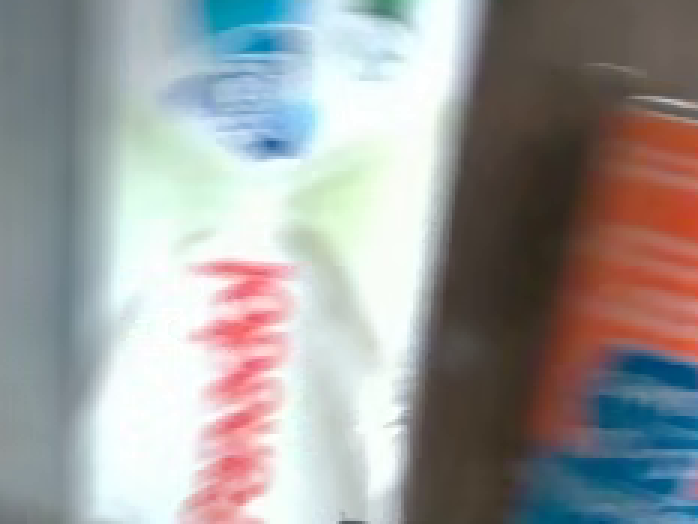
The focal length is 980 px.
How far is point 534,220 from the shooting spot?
0.165 meters

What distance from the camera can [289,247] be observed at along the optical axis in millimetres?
149

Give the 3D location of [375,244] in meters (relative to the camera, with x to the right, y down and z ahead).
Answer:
(0.003, -0.003, 0.152)

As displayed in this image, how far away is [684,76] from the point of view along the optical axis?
6.17 inches

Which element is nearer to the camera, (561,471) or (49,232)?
(561,471)

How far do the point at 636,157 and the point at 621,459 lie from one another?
1.67 inches

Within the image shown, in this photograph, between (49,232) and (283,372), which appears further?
(49,232)

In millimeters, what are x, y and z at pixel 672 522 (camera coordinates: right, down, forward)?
(43, 36, 149)

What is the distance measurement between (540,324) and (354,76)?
5.5 cm

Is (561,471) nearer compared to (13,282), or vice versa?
(561,471)

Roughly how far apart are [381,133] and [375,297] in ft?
0.085

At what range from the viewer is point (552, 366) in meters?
0.172

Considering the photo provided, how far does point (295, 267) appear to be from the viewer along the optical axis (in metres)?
0.151

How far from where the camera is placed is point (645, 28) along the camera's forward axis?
15.5cm

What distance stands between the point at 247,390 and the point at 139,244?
2.9 cm

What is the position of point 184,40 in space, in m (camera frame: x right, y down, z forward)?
(-0.024, -0.032, 0.138)

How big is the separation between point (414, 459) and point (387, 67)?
0.242 feet

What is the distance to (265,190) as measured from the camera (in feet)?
0.478

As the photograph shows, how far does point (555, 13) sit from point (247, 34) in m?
0.049

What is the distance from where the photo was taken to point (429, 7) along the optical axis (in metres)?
0.142

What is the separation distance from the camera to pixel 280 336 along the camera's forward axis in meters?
0.154
